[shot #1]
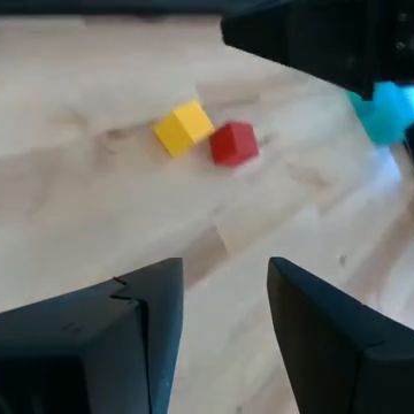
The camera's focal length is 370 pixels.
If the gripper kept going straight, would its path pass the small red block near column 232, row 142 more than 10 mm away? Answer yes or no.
Yes.
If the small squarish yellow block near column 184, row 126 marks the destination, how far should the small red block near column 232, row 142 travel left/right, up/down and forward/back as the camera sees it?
Left 41 mm, up 7 mm and back 26 mm.
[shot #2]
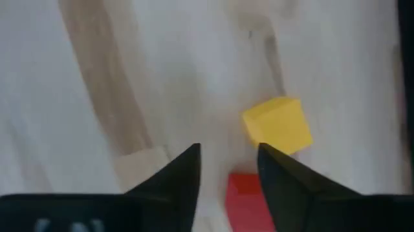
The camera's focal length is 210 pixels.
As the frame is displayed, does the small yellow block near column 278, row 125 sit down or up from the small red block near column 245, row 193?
Up.
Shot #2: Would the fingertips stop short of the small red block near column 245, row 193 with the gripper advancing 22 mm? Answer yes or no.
No.
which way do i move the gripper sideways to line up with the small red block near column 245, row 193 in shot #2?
Right.
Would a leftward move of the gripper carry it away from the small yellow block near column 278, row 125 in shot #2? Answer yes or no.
Yes.
